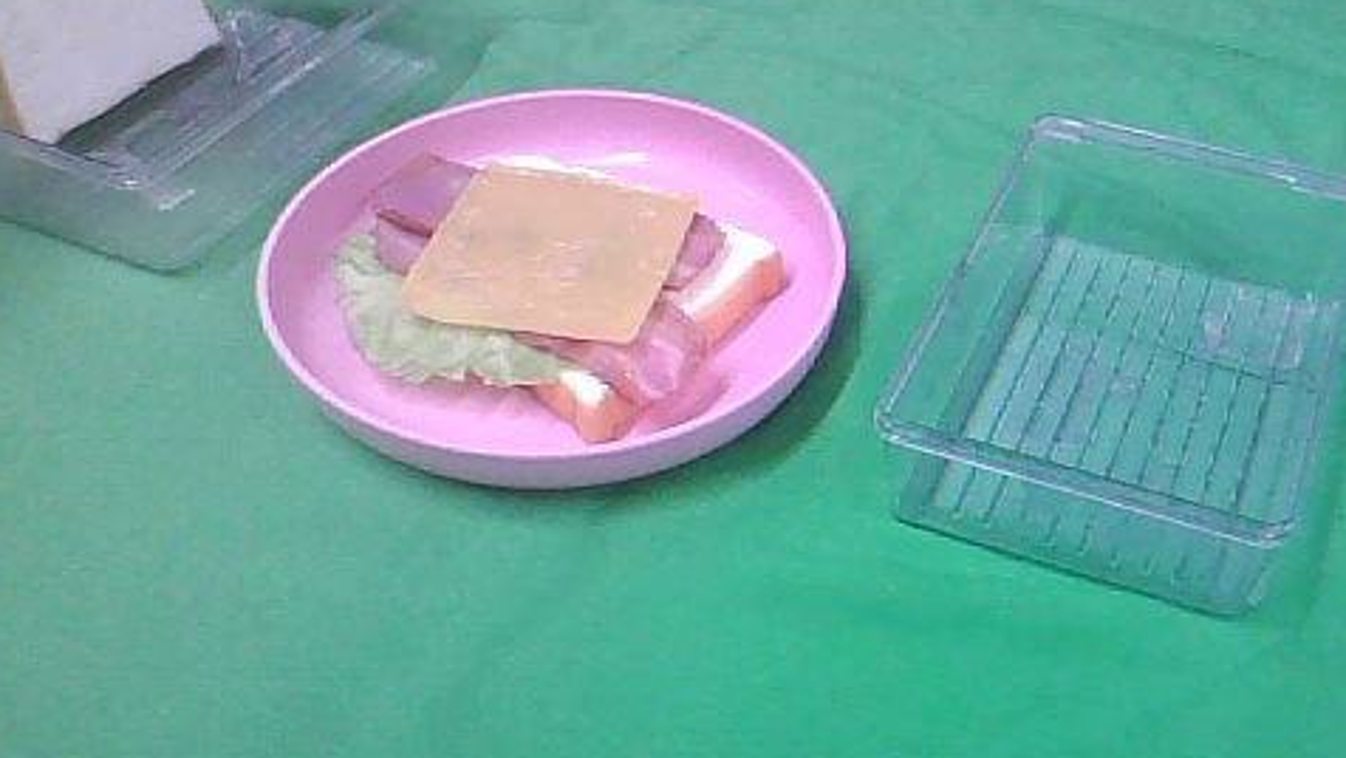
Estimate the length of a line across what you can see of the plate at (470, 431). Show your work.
Physical size ≈ 20.0 cm
Opposite edges: (258, 289), (841, 289)
Size in pixels = 841 − 258 = 583 px
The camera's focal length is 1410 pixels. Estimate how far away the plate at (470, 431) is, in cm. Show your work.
Depth = focal length × physical size ÷ size in pixels = 1410 × 20.0 ÷ 583 = 48.4 cm
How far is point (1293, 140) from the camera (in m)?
0.622
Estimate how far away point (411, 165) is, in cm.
55.0
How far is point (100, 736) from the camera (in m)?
0.409
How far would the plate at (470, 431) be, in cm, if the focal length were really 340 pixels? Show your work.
Depth = focal length × physical size ÷ size in pixels = 340 × 20.0 ÷ 583 = 11.7 cm
